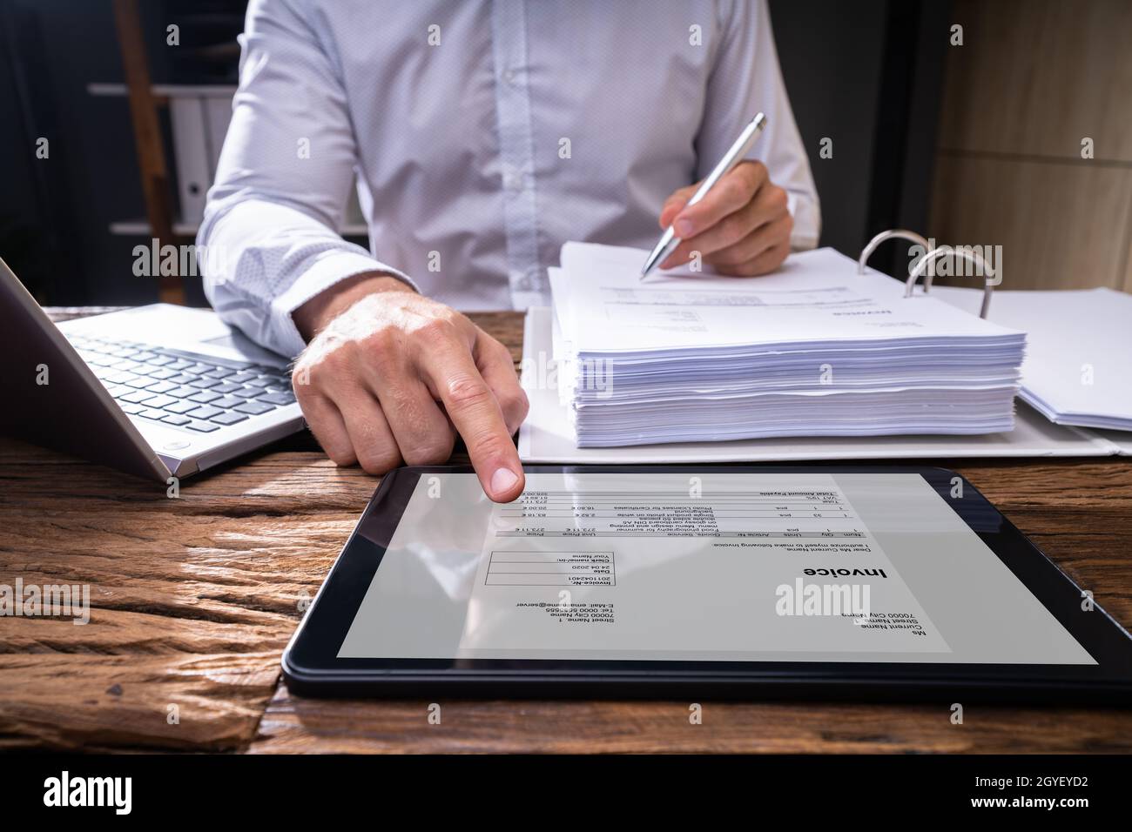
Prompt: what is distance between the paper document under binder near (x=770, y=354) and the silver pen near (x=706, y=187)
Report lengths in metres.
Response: 0.209

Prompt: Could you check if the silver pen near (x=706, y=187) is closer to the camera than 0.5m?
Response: No

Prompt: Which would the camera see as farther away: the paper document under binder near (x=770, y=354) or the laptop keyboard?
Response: laptop keyboard

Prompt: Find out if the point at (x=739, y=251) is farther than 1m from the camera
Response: No

